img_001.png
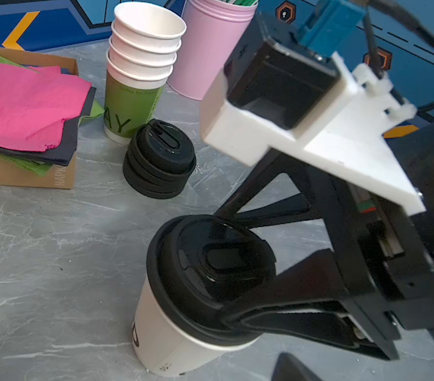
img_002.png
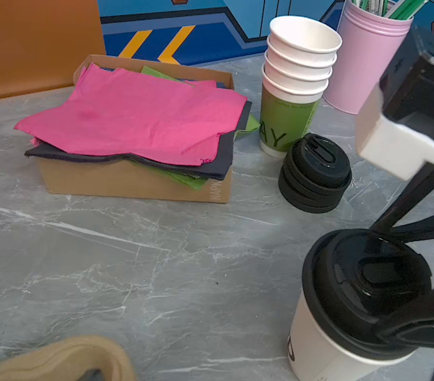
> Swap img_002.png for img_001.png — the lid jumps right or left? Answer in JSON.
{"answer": "left"}
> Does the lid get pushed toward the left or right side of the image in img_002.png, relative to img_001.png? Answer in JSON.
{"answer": "right"}
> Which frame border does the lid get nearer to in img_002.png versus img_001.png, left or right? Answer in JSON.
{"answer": "right"}
